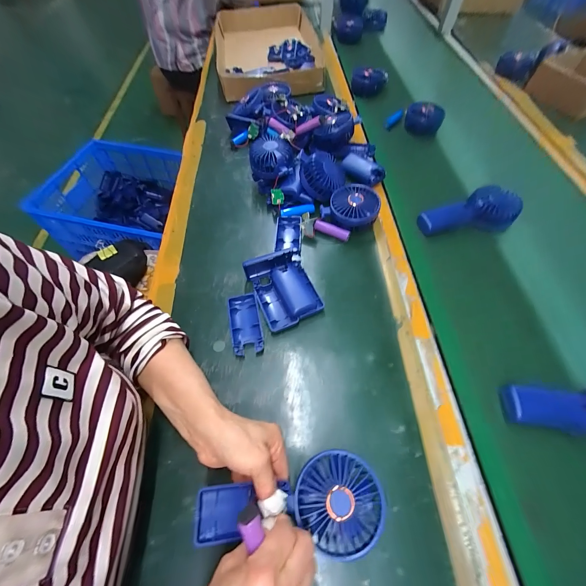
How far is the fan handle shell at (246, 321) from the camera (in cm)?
39.8
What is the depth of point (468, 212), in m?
0.468
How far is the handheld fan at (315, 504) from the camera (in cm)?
26.9
